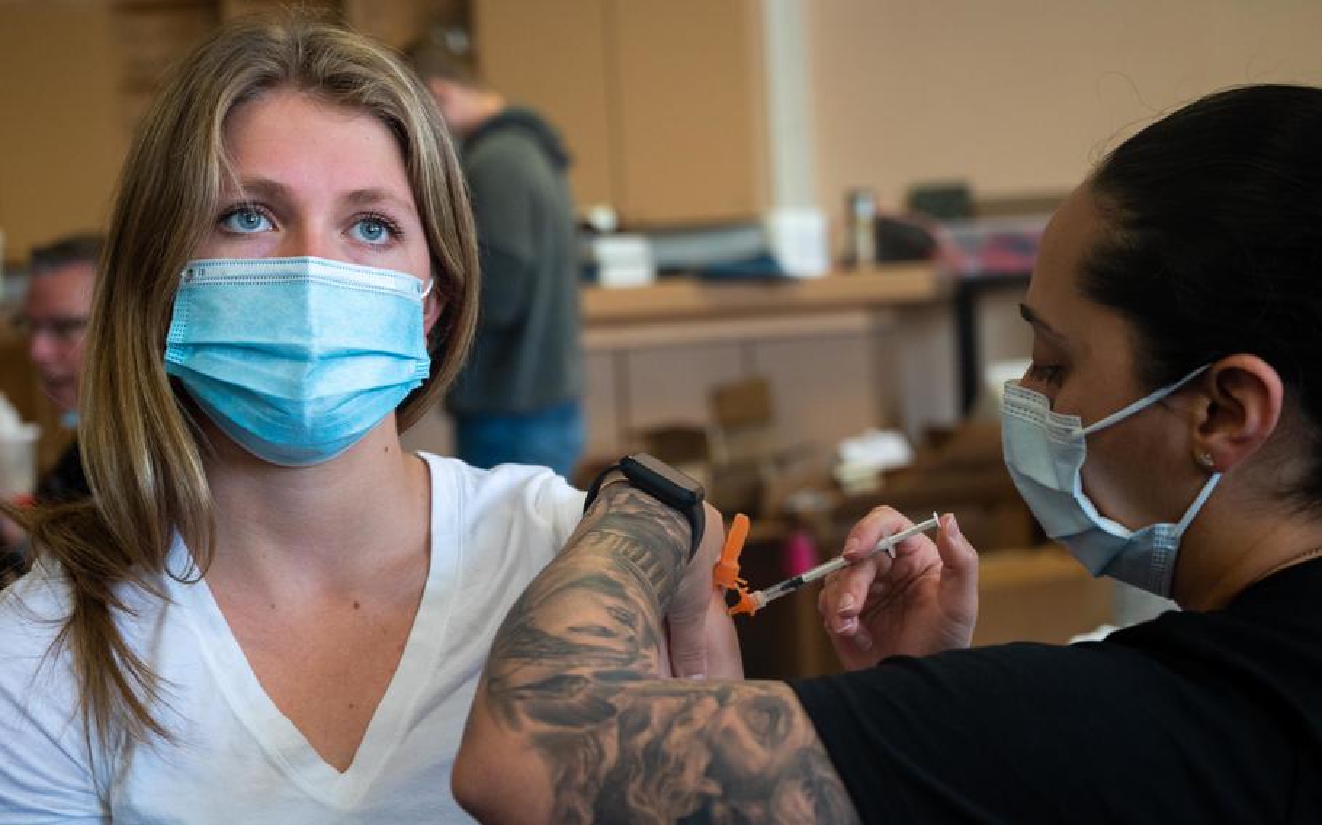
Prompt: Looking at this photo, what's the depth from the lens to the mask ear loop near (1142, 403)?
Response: Depth: 101.4 centimetres.

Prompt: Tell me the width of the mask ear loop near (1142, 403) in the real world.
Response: That'd be about 0.4 centimetres.

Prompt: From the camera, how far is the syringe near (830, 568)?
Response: Maybe 115.1 centimetres.

